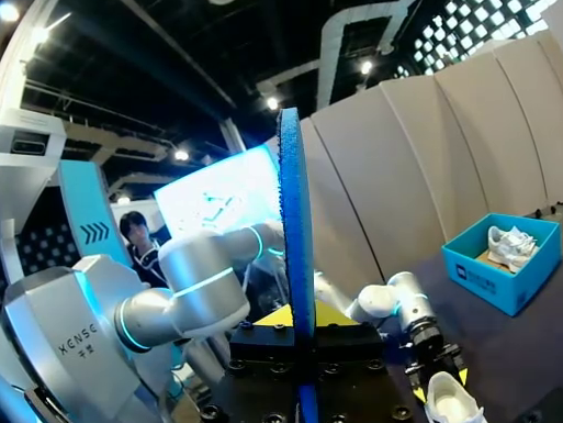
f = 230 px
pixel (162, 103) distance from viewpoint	12.7 ft
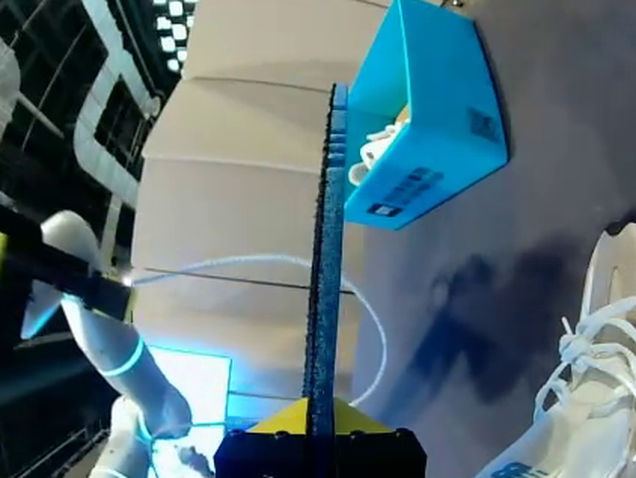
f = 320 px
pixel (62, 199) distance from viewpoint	13.2 ft
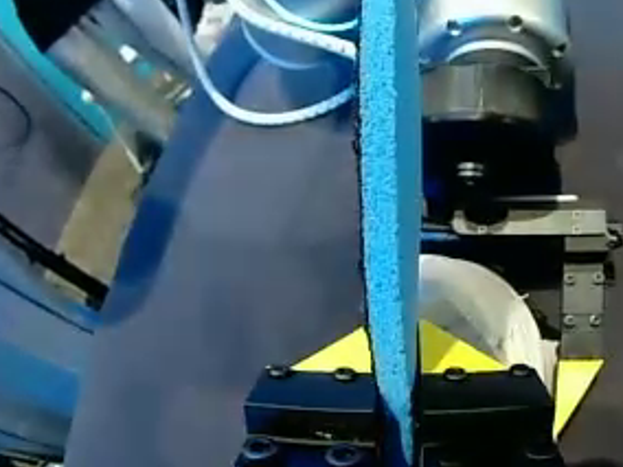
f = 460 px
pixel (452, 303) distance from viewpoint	0.5 ft
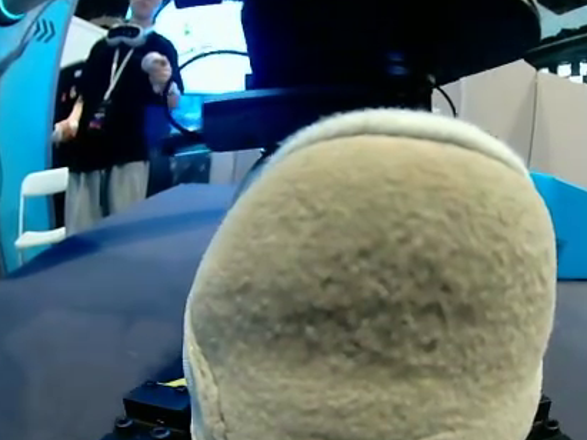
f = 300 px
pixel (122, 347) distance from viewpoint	0.5 ft
